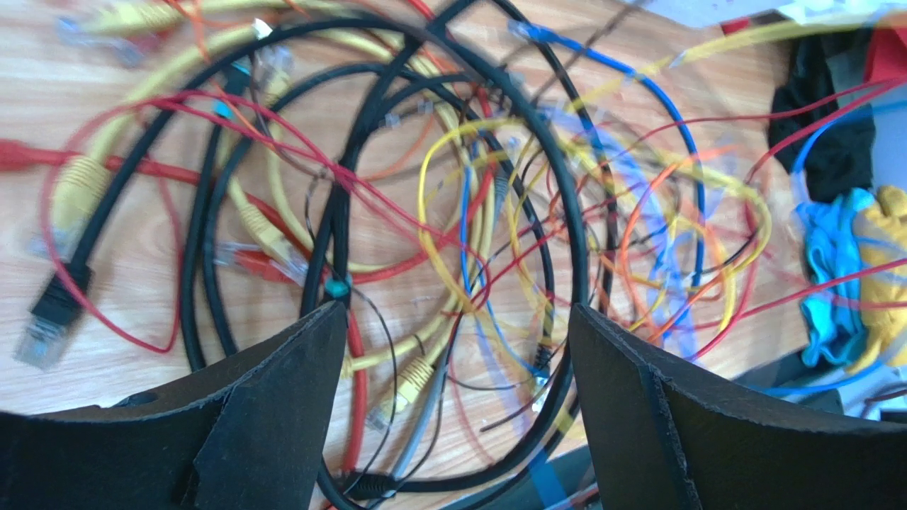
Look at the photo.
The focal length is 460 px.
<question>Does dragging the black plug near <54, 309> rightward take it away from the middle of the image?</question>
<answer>No.</answer>
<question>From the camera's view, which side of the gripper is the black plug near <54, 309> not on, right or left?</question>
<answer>Right.</answer>
